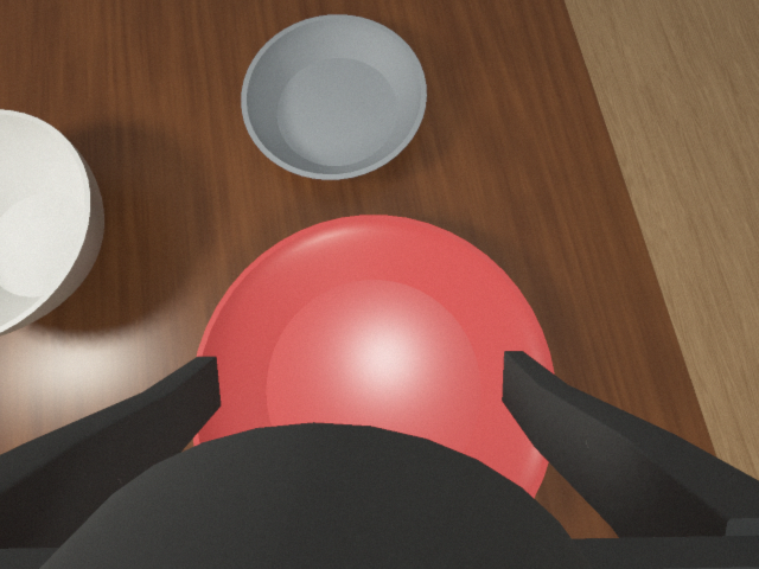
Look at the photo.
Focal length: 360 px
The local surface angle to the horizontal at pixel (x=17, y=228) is 0°.
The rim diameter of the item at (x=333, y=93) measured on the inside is 0.13 metres.
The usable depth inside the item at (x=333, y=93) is 0.02 metres.
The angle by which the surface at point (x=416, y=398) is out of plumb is 90°.
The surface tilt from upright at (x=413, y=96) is 39°.
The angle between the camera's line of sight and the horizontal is 79°.
